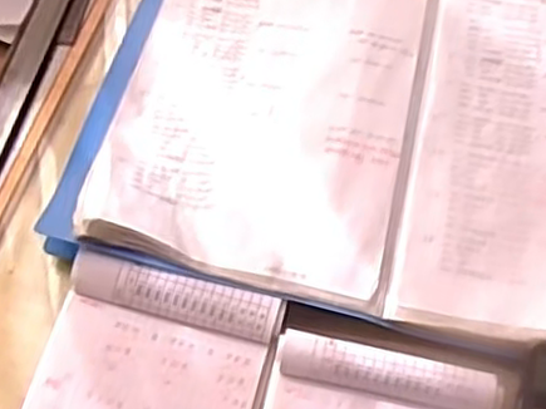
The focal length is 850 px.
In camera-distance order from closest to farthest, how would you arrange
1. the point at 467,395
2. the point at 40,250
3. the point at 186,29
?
the point at 467,395 < the point at 40,250 < the point at 186,29

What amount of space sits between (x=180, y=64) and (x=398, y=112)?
17.0 cm

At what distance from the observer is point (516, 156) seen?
2.010 feet

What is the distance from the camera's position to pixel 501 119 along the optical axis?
62.8 centimetres

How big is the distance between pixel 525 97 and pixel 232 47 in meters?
0.227

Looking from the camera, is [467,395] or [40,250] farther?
[40,250]

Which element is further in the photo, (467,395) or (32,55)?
(32,55)

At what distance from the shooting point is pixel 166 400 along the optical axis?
1.728ft

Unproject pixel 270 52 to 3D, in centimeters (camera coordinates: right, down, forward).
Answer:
(-0.2, -11.9, 65.6)

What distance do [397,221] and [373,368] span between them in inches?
4.32

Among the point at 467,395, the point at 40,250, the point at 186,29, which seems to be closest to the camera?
the point at 467,395

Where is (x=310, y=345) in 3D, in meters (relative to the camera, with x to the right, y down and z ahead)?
(0.023, 0.087, 0.527)

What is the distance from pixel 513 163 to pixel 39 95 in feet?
1.199

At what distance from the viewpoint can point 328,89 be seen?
2.080 ft

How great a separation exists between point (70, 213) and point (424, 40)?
30.4 cm

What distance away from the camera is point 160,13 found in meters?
0.673

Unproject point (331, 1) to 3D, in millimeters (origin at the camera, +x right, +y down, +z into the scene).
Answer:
(47, -163, 677)

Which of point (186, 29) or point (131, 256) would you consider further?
point (186, 29)

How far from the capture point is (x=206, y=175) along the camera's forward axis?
59.8 cm

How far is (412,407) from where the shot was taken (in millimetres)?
528

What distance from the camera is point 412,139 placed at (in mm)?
617

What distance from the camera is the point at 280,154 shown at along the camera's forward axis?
60.8cm

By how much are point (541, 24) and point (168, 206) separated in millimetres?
333
